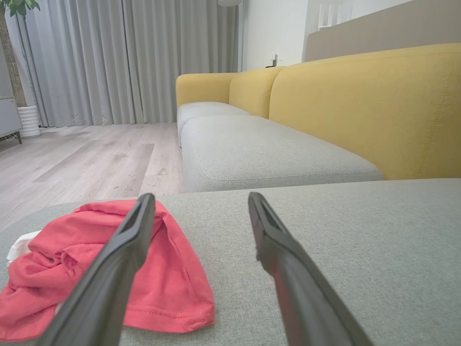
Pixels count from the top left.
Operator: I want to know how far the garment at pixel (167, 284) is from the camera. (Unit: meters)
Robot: Somewhere near 0.206 m.
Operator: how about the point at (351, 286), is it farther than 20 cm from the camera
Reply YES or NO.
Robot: YES
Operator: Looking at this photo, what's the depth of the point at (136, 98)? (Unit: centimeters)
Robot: The depth is 332.4 cm.
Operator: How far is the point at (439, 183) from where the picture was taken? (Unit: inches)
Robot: The depth is 21.3 in.
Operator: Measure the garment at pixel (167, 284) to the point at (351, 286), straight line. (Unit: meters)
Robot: About 0.181 m apart.
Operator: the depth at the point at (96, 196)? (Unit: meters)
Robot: I'd estimate 1.211 m.
